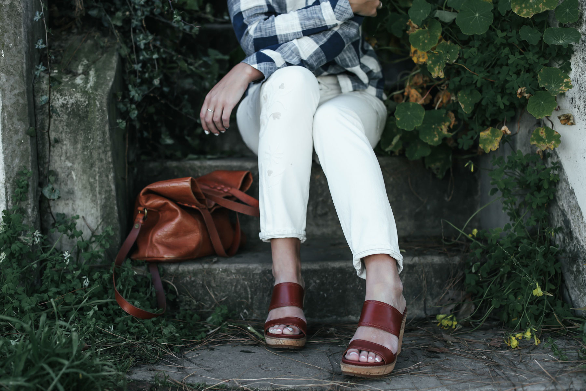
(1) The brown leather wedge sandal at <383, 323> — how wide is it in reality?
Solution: 0.10 m.
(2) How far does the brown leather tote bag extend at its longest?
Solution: 0.44 m.
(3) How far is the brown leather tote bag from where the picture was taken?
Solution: 1.49 m.
